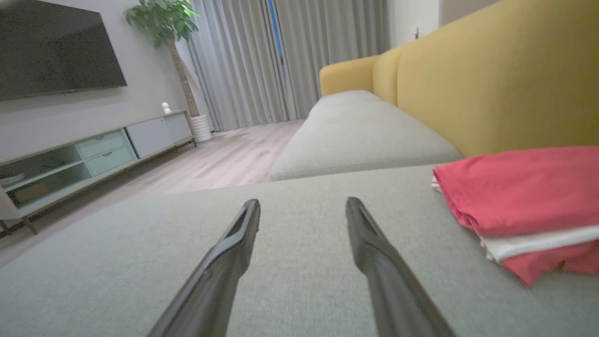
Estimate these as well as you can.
- Point to the low cabinet, then give the depth in feet.
- (93, 150), 6 feet
- How far from the camera would you say pixel (143, 41) is? Roughly is fine.
- 9 feet
